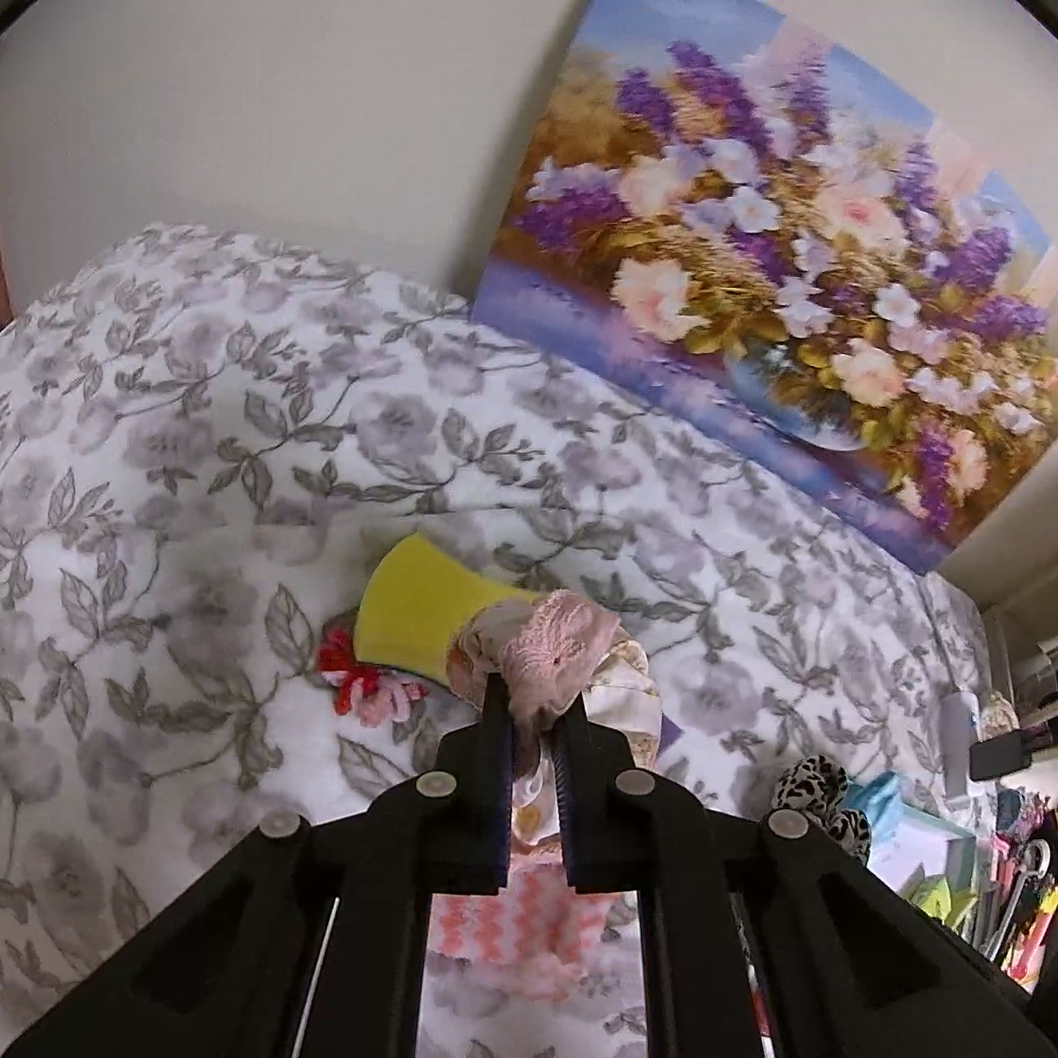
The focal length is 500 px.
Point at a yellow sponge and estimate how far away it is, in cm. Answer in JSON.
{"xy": [421, 592], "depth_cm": 23.4}
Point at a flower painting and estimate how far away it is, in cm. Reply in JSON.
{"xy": [741, 225], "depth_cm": 30.0}
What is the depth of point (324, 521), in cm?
29.0
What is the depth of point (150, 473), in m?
0.263
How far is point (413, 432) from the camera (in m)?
0.342
